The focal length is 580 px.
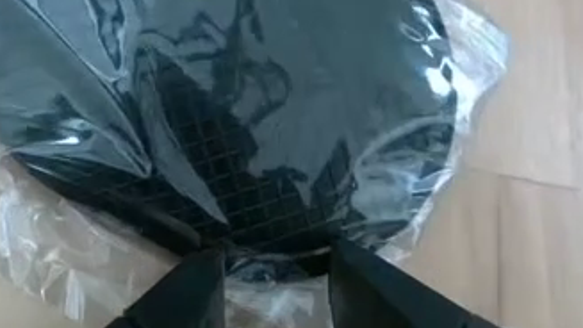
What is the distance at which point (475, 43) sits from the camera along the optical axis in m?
0.124

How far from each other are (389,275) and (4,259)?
0.063 metres

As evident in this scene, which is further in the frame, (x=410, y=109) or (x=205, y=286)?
(x=410, y=109)

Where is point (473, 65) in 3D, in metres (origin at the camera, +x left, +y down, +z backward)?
(-0.036, -0.020, -0.122)

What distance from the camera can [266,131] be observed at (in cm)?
10.0

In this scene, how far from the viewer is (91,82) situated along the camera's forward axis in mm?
95

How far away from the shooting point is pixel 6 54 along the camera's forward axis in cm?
9.2

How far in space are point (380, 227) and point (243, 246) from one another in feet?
0.080

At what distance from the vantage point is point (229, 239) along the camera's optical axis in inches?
3.87

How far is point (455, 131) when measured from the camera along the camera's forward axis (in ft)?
0.369

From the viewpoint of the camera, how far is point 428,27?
112mm

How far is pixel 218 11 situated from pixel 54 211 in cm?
4.5

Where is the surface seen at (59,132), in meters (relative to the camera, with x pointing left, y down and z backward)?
(0.039, -0.005, -0.093)

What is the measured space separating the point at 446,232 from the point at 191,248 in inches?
1.88

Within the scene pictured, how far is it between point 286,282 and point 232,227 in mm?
14

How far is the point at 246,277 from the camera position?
0.099 meters

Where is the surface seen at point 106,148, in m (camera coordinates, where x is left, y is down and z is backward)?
(0.031, -0.003, -0.094)

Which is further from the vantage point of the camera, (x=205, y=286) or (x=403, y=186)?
(x=403, y=186)

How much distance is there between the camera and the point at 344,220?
10.2 cm

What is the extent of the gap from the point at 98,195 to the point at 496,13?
0.092 metres
